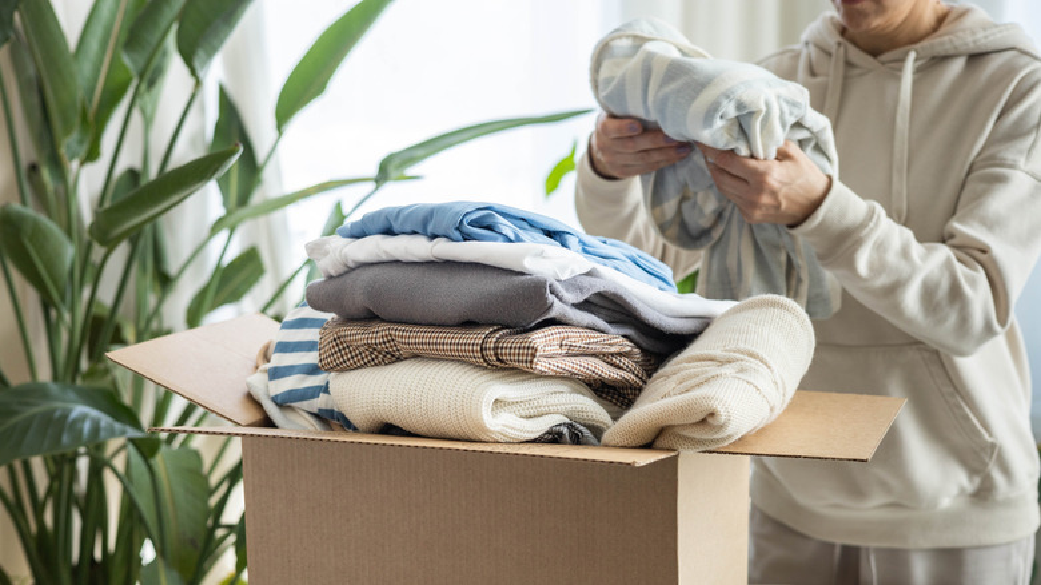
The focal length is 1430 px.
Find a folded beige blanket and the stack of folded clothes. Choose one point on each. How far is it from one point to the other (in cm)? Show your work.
Folded beige blanket: at (465, 401), depth ≈ 124.9 cm
Stack of folded clothes: at (497, 334), depth ≈ 128.2 cm
Gap in the image plane ≈ 6.3 cm
Depth gap = 128.2 − 124.9 = 3.3 cm
Total distance = √(gap in the image plane² + depth gap²) = √(6.3² + 3.3²) = 7.1 cm
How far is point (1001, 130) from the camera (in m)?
1.854
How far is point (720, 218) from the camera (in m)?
1.817
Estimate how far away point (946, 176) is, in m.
1.923
